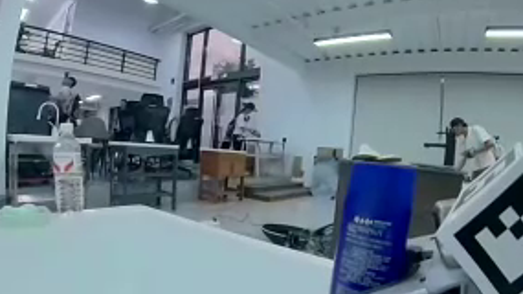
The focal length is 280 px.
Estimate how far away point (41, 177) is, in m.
2.531
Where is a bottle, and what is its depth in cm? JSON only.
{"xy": [375, 230], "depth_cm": 20.8}
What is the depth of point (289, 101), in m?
5.591
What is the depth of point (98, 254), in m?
0.472
